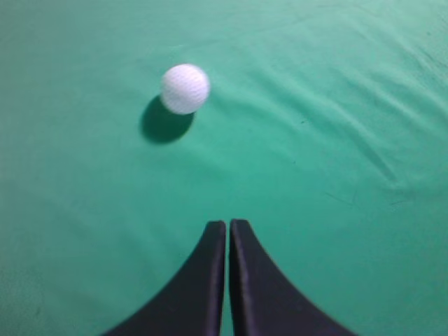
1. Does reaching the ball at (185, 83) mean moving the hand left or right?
left
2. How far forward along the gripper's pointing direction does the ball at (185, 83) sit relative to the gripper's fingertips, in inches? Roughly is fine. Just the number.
7
